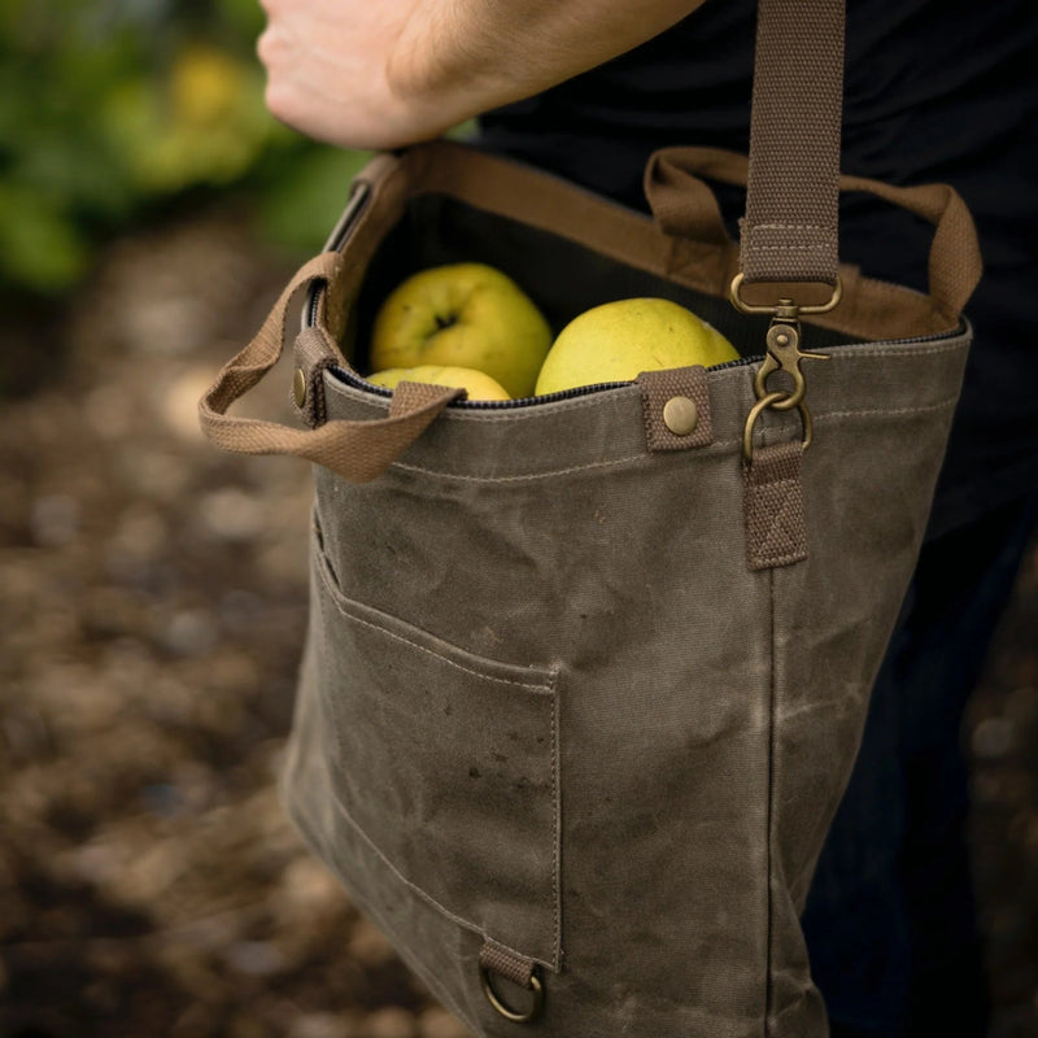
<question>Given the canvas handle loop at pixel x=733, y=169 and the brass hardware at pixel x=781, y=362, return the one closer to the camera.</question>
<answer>The brass hardware.</answer>
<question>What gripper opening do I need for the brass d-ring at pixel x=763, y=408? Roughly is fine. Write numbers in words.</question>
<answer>Three centimetres.</answer>
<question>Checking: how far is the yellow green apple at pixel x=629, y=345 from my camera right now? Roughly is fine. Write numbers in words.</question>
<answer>Seventy-six centimetres.</answer>
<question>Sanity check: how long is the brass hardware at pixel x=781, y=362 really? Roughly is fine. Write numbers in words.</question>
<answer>Six centimetres.</answer>
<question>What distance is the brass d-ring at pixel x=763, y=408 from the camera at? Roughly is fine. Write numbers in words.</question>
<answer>Sixty-nine centimetres.</answer>
